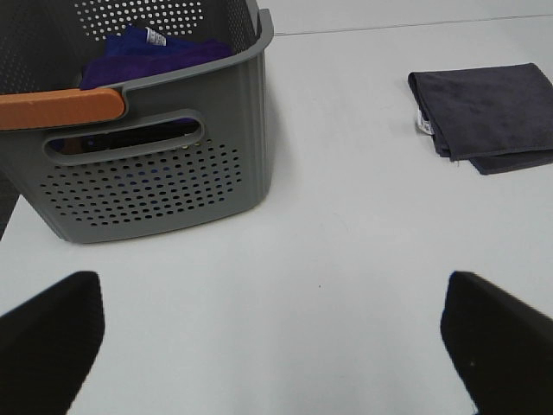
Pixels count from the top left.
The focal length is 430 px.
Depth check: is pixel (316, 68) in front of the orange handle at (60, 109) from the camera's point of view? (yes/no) No.
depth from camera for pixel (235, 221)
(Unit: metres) 0.420 metres.
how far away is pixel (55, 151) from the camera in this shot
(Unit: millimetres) 311 millimetres.
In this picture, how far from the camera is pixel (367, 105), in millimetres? 525 millimetres.
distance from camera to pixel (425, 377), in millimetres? 321 millimetres.
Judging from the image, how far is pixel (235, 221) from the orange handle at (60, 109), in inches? 7.7 inches.
